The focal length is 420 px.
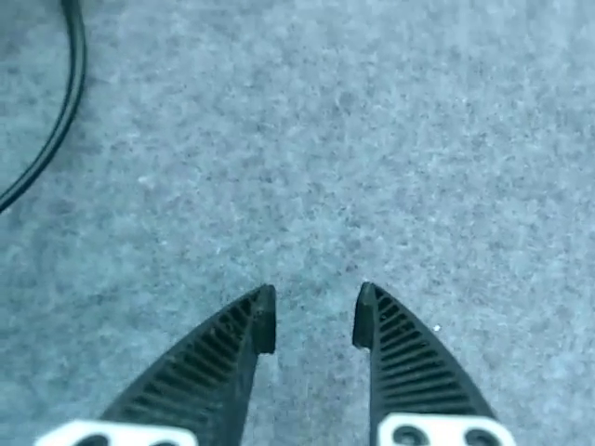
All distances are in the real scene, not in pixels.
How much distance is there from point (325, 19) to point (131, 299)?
0.111 meters

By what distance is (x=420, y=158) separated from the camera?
13.9cm

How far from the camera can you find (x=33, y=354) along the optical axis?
120mm

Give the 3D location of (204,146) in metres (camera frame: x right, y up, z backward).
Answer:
(-0.033, 0.024, -0.133)

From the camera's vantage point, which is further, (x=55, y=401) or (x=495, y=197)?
(x=495, y=197)

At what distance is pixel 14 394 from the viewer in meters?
0.118

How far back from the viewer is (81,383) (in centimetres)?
12.1

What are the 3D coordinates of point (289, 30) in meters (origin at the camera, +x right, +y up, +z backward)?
(-0.006, 0.065, -0.141)

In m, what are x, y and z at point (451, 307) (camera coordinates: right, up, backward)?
(0.045, -0.027, -0.133)

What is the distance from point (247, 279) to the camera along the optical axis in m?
0.129

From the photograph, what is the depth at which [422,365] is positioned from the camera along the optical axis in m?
0.092

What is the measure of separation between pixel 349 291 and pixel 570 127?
9.7 centimetres

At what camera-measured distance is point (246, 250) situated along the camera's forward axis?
0.427 ft

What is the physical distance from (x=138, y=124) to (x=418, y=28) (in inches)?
3.92

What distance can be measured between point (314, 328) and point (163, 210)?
59 mm

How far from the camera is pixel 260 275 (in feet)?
0.425

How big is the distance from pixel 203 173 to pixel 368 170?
0.174 feet

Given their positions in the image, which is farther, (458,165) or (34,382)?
(458,165)

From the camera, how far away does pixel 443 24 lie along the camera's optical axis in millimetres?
147
